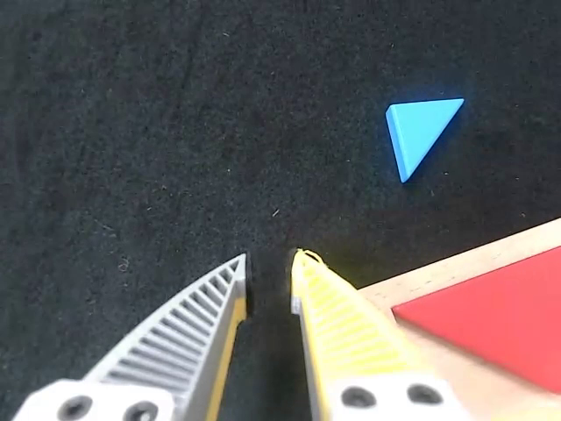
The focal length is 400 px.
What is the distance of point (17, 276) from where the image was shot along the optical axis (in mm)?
154

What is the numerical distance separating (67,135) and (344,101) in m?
0.122

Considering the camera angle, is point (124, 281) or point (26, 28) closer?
point (124, 281)

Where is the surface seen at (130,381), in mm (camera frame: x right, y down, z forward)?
(-29, 37, 83)

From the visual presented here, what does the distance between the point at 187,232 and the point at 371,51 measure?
12.0 cm

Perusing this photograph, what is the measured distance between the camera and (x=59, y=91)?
17.8 cm

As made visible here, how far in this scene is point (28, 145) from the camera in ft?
0.558

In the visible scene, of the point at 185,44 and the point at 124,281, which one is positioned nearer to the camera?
the point at 124,281

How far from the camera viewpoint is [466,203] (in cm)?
16.7

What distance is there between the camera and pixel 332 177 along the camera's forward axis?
169mm

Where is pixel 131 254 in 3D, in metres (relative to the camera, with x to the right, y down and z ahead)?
(-0.055, 0.020, 0.157)

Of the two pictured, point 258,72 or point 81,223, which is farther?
point 258,72

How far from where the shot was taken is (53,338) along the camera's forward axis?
0.147m

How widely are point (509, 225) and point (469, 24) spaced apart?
0.332 feet

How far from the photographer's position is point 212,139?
17.3cm

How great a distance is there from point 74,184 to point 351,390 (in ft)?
0.457

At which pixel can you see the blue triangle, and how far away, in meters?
(421, 132), 0.166 meters

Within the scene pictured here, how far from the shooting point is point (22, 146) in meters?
0.170
